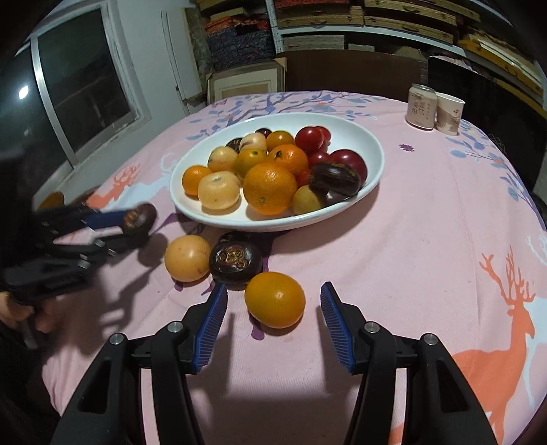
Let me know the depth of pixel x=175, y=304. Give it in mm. That's 159 mm.
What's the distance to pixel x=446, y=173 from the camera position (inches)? That's 8 in.
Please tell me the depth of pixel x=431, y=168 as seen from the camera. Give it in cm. 23 cm or so.
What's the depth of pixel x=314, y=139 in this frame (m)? 0.20 m or so.
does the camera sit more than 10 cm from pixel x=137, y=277 yes
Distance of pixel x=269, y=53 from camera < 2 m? yes
